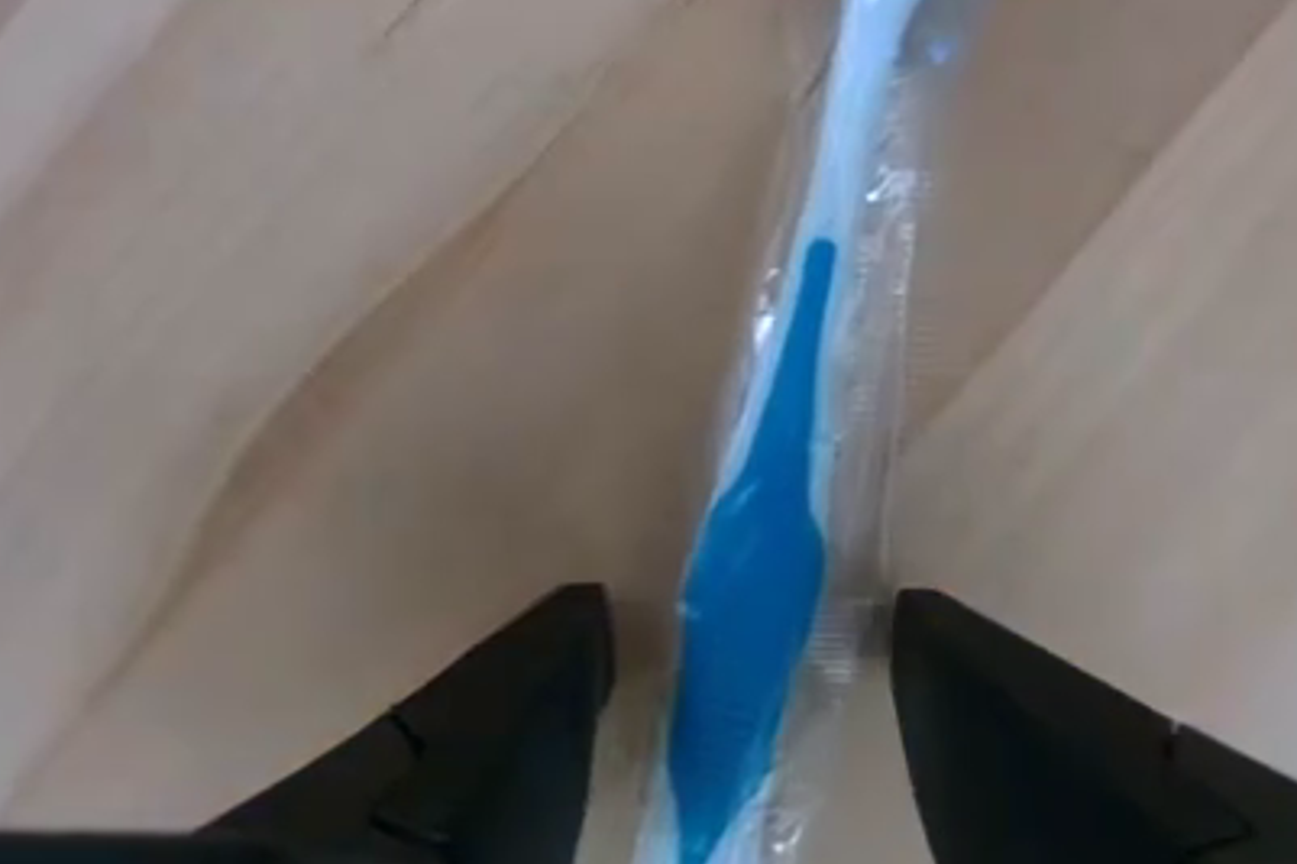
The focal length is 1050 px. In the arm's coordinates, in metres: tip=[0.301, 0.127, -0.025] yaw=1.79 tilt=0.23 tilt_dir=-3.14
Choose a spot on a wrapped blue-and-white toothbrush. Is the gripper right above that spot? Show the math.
Wrapped blue-and-white toothbrush: at (758, 551)
Going straight down, the gripper lands at: (740, 629)
Offset right in the image: about 0.000 m
Offset up in the image: about 0.011 m
Image right, in the arm's axes = (cos(yaw), sin(yaw)) = (cos(1.79), sin(1.79)) = (-0.217, 0.976)
Image up, in the arm's axes = (-sin(yaw), cos(yaw)) = (-0.976, -0.217)
Move = offset right * image right + offset up * image up = 0.000 * (-0.217, 0.976) + 0.011 * (-0.976, -0.217) = (-0.011, -0.002) m
Goal = tip + move = (0.301, 0.127) + (-0.011, -0.002) = (0.290, 0.125) m
Length of the move = sqrt((-0.011)^2 + (-0.002)^2) = 0.011 m
Lined up (within 0.02 m)? 0.011 < 0.02, so yes
